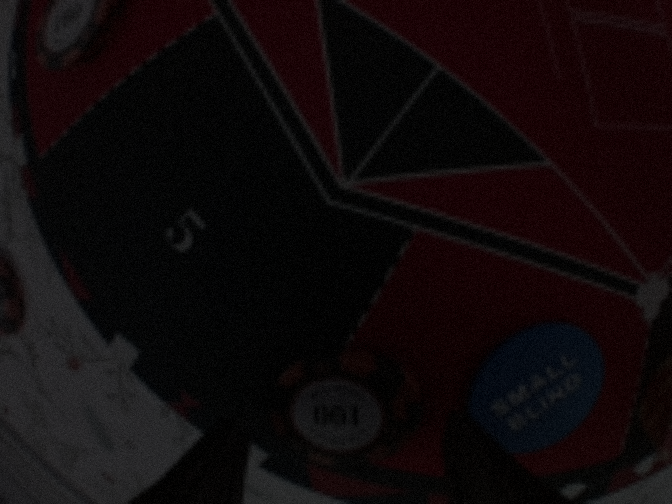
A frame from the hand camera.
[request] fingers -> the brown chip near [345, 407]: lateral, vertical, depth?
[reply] 0.1 cm to the right, 0.7 cm up, 0.4 cm forward
